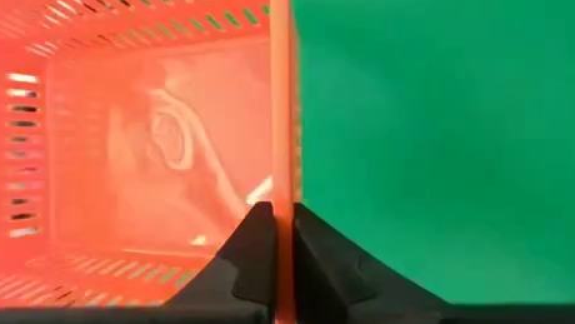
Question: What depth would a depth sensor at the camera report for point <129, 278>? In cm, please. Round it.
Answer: 18

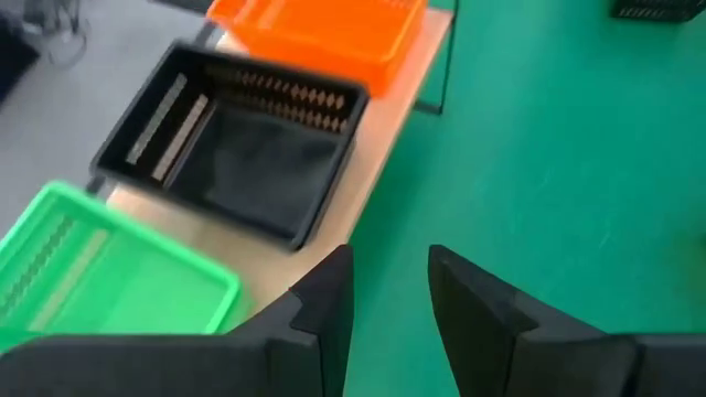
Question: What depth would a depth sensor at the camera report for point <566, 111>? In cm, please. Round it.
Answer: 43

